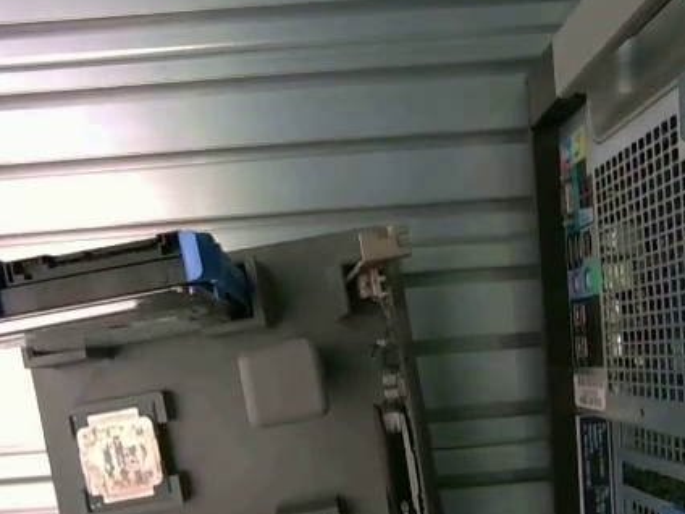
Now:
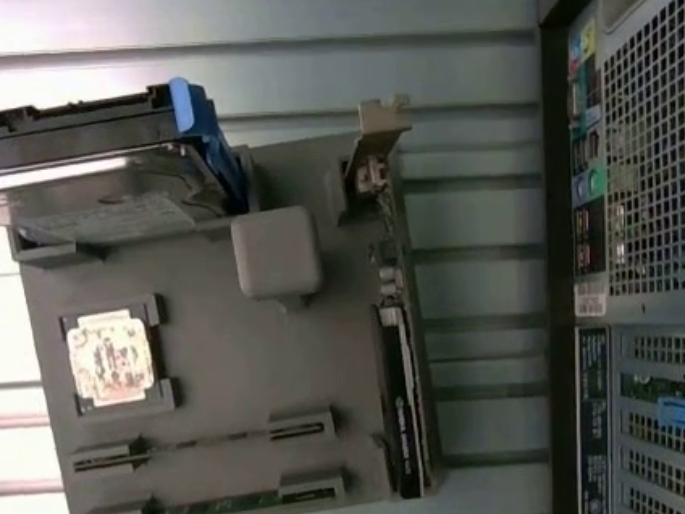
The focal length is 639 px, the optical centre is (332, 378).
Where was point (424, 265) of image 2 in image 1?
[425, 356]
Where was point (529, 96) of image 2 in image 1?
[523, 191]
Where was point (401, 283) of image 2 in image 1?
[403, 388]
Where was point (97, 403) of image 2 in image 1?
[107, 500]
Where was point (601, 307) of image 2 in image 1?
[601, 402]
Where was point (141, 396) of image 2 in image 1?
[150, 493]
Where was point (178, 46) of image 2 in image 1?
[183, 151]
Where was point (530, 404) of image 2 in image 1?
[533, 489]
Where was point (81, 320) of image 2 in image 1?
[91, 419]
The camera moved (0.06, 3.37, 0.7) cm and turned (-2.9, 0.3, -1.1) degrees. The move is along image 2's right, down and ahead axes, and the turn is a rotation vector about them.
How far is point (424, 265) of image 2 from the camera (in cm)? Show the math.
Same point in image 1: (425, 356)
Lens distortion: small
Without the rotation = (425, 356) rotated by (2.9, -0.3, 1.1) degrees = (423, 325)
Disparity in y = 325 - 265 = 60 px
Pixels from centre = 325 - 378 = -53 px
Depth = (focal length * move down - pixels from centre * move ahead) / disparity = (639 * 3.37 - (-53) * 0.7) / 60 = (2153.43 - (-37.1)) / 60 = 2190.53 / 60 = 36.5 cm
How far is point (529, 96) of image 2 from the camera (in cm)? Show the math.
Same point in image 1: (523, 191)
Lens distortion: small
Without the rotation = (523, 191) rotated by (2.9, -0.3, 1.1) degrees = (526, 159)
Disparity in y = 159 - 96 = 63 px
Pixels from centre = 159 - 378 = -219 px
Depth = (focal length * move down - pixels from centre * move ahead) / disparity = (639 * 3.37 - (-219) * 0.7) / 63 = (2153.43 - (-153.3)) / 63 = 2306.73 / 63 = 36.6 cm
